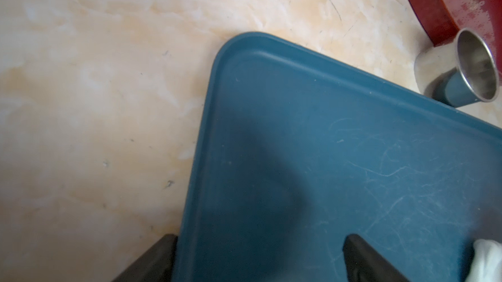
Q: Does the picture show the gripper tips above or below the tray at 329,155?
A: below
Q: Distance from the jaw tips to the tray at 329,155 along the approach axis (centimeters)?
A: roughly 5.3 cm
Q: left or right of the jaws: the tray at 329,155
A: right
